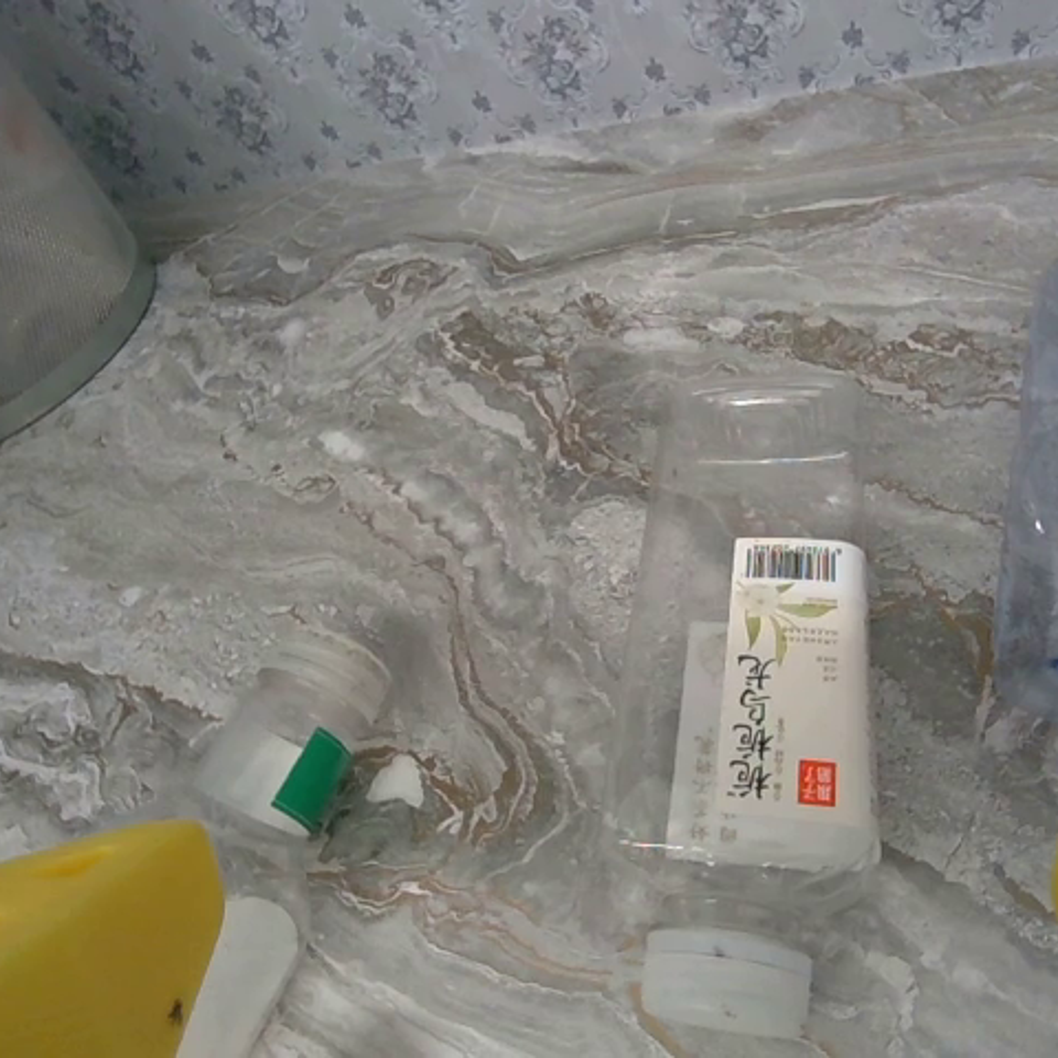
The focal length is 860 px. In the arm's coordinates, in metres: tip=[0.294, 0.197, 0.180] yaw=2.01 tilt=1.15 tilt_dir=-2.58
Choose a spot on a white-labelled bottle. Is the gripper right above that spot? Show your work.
White-labelled bottle: pixel (757, 686)
Where the gripper would land: (800, 1048)
Offset right in the picture ≈ 0.002 m
Offset up in the picture ≈ 0.080 m
Picture right, in the arm's axes = (cos(yaw), sin(yaw)) = (cos(2.01), sin(2.01)) = (-0.425, 0.905)
Picture up, in the arm's axes = (-sin(yaw), cos(yaw)) = (-0.905, -0.425)
Move = offset right × picture right + offset up × picture up = 0.002 × (-0.425, 0.905) + 0.080 × (-0.905, -0.425) = (-0.073, -0.032) m
Goal = tip + move = (0.294, 0.197) + (-0.073, -0.032) = (0.221, 0.165) m
Length of the move = √((-0.073)² + (-0.032)²) = 0.080 m
Lined up (within 0.02 m)? 0.080 ≥ 0.02, so no
